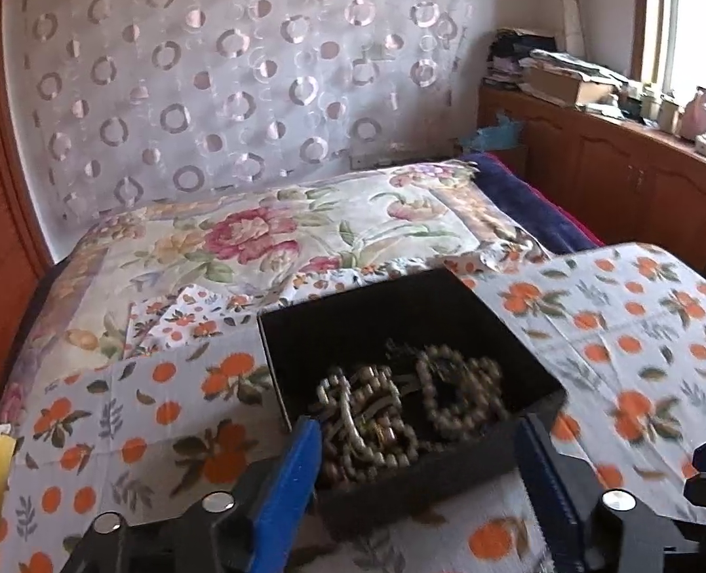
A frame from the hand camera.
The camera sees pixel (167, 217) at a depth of 1205 mm.
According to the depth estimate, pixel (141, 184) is 1809 mm from the camera.
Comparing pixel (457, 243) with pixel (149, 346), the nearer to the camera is pixel (149, 346).
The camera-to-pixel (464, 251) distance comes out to 898 mm.
